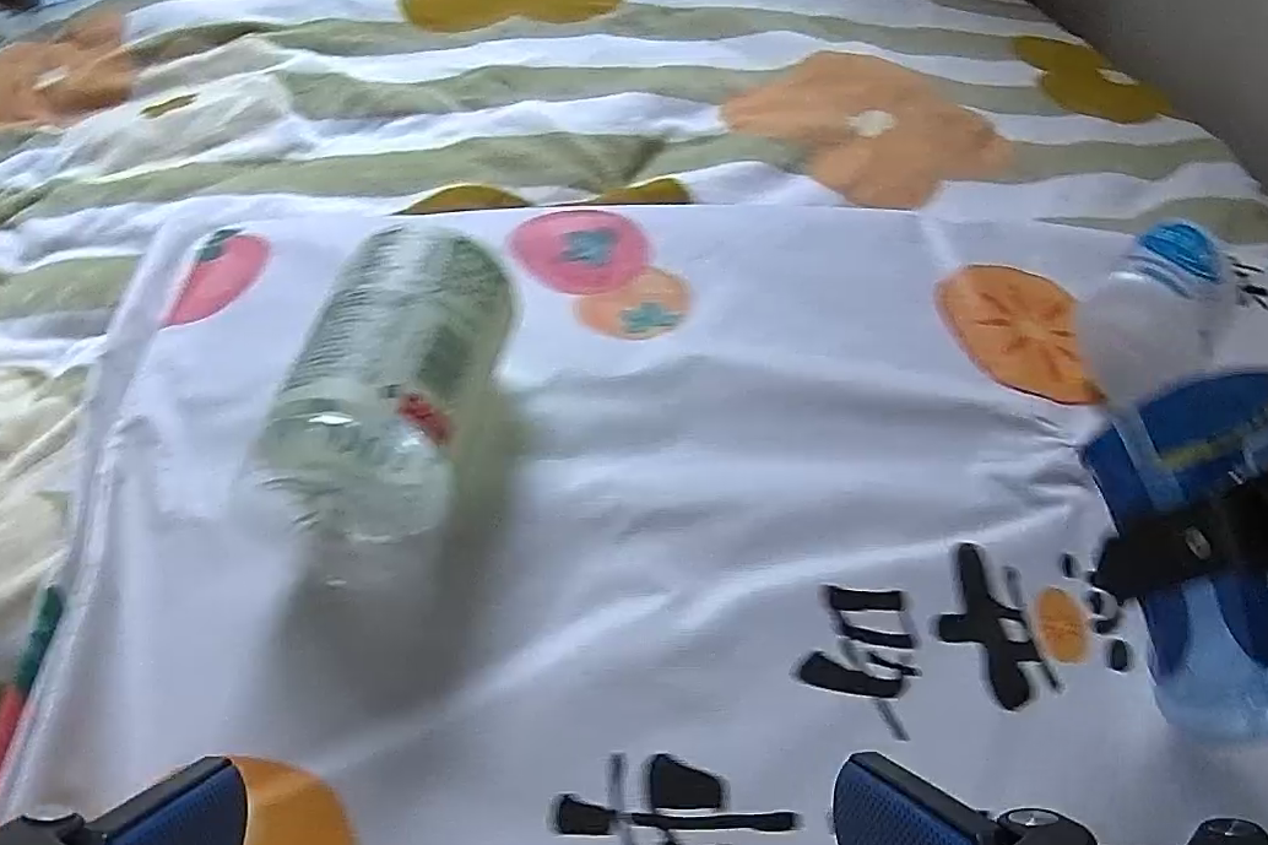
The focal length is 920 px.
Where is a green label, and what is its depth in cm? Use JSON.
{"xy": [385, 390], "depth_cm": 24.9}
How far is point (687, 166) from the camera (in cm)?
72.9
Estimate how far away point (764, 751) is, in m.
0.247
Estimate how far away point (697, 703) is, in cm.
25.6
